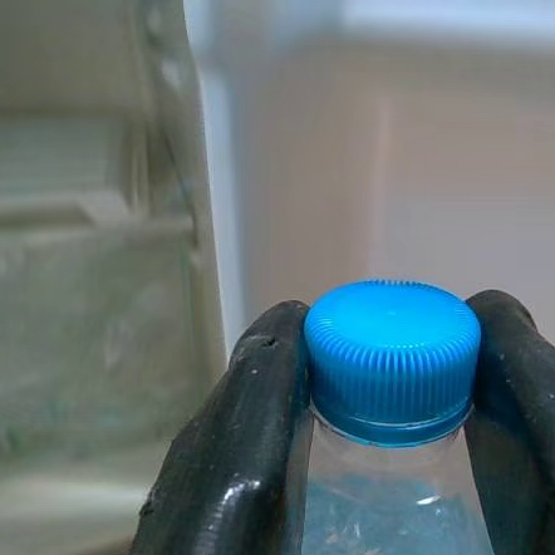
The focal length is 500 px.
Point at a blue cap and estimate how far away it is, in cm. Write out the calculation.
Location: (392, 337)
Edge pixels: (312, 364), (475, 364)
Apparent span = 475 - 312 = 163 px
Real span ≈ 2.6 cm
Depth = focal length · real span / apparent span = 500 · 2.6 / 163 = 8.0 cm
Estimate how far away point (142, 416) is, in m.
0.47
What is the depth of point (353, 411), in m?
0.08
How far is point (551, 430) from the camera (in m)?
0.06
